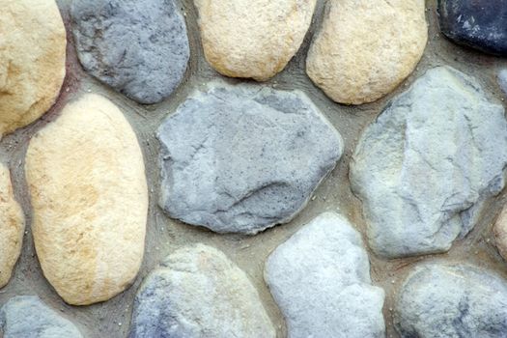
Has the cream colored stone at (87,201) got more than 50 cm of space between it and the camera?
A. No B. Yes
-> B.
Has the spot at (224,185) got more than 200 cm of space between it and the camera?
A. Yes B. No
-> B.
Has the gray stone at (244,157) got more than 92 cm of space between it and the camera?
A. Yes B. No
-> A.
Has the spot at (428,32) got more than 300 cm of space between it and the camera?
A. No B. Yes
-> A.
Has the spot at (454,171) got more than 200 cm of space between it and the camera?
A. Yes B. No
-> B.
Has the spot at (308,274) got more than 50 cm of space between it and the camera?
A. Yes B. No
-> A.
